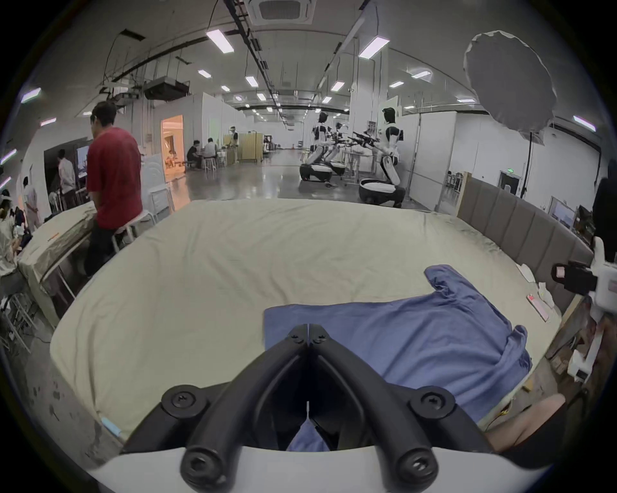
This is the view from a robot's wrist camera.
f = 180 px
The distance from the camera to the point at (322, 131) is 332.5 centimeters.
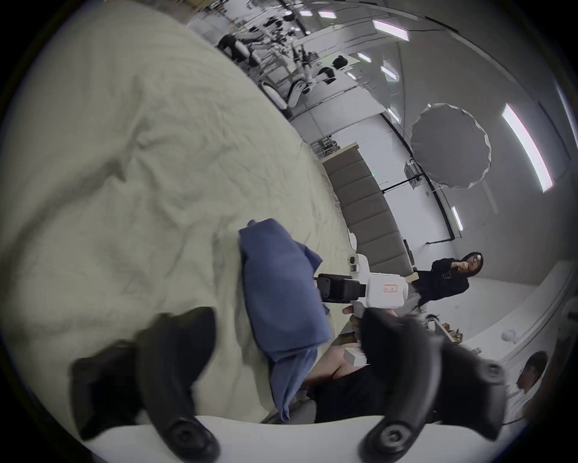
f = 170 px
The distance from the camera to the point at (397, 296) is 29.4 centimeters.
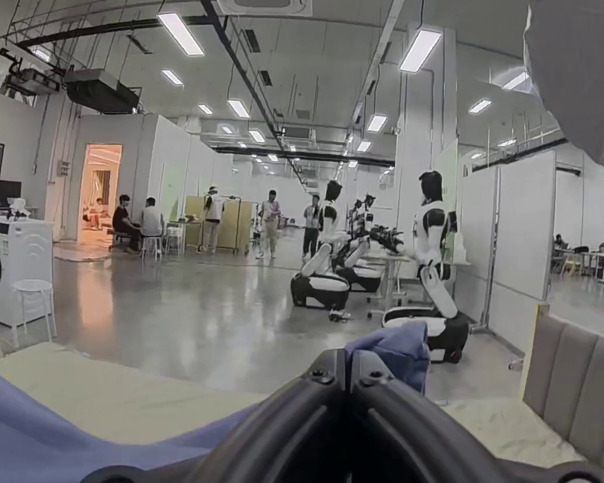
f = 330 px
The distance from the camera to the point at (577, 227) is 781.8 centimeters.
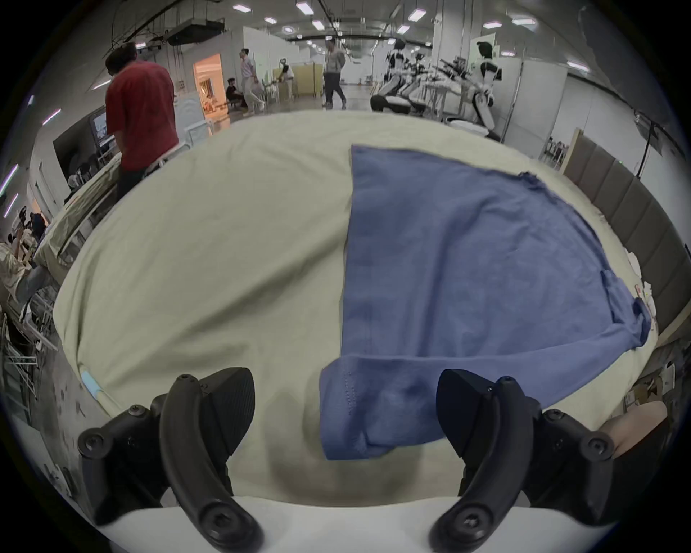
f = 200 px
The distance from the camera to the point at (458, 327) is 13.6 centimeters.
